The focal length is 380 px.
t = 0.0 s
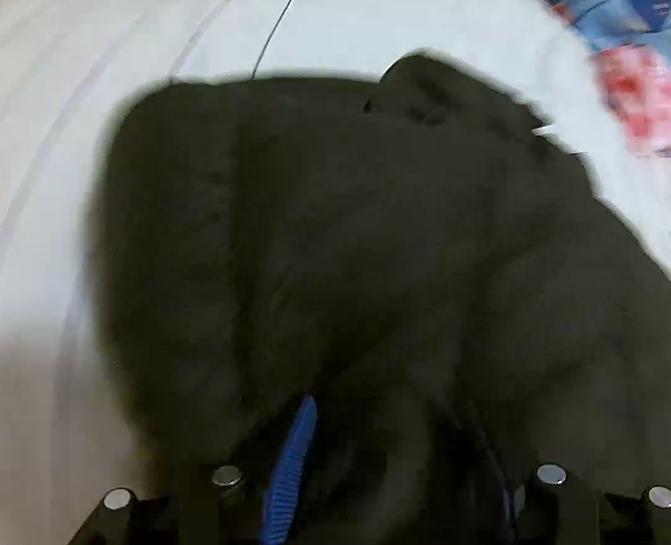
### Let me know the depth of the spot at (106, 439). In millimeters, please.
114

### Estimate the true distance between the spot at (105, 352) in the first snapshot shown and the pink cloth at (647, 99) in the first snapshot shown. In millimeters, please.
962

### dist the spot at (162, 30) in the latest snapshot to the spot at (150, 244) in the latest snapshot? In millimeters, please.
206

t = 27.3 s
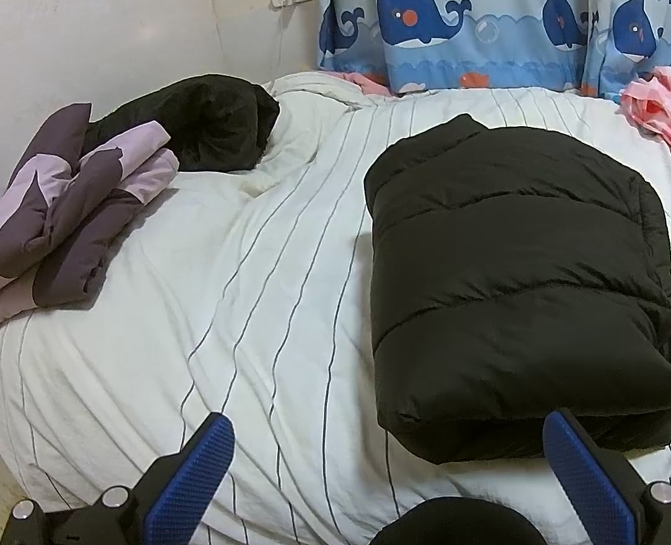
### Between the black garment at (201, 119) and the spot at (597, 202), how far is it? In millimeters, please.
617

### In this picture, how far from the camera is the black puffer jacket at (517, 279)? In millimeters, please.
203

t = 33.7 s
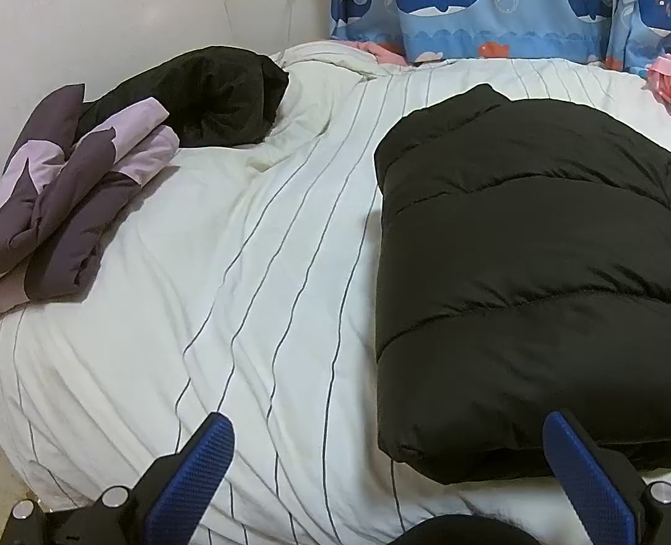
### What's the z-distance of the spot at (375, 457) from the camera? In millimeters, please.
250

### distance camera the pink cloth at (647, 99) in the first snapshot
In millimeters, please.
559

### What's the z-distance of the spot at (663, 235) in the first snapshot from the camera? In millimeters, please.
473

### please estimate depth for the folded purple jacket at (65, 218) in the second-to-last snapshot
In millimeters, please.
354

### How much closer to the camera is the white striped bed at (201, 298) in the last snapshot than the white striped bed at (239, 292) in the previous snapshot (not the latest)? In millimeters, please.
69

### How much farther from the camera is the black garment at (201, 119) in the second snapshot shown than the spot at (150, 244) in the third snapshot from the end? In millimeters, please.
495

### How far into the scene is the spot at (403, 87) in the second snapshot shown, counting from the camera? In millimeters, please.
1103

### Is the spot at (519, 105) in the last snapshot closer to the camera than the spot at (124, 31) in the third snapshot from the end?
no

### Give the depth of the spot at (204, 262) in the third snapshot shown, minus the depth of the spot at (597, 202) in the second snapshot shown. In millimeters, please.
203

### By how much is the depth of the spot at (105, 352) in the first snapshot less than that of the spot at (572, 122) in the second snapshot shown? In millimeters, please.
662

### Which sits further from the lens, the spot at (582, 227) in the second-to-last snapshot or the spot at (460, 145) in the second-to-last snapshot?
spot at (460, 145) in the second-to-last snapshot

